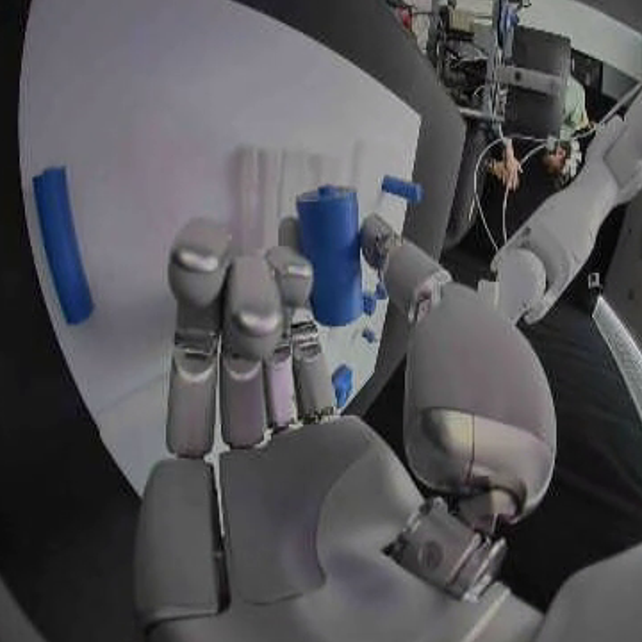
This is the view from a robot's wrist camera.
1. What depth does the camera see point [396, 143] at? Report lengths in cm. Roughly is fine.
Somewhere near 24 cm.
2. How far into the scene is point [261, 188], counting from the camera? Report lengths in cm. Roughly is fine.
14 cm from the camera.
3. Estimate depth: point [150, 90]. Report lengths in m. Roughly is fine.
Roughly 0.07 m.
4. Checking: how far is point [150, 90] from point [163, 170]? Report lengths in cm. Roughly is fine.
Around 3 cm, point to point.
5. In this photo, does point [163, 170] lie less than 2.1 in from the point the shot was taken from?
no
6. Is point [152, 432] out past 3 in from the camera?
yes
